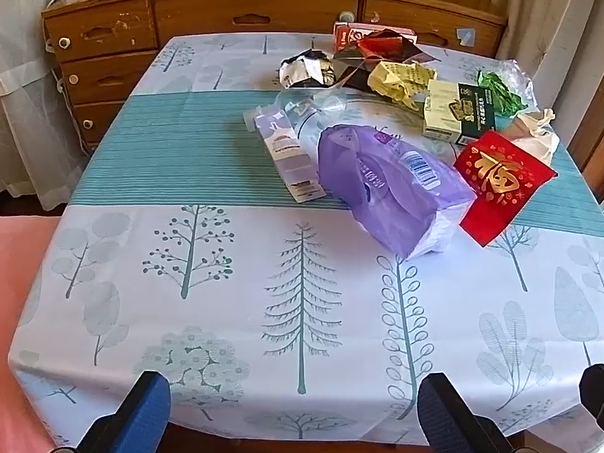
The 3D distance between the red packet near (503, 175) and the purple plastic pack near (411, 200) comes to 13.3 cm.
The span of the purple plastic pack near (411, 200) along its longest direction is 14.9 cm.
Looking at the red packet near (503, 175) and the yellow wrapper near (397, 80), the camera sits closer to the red packet.
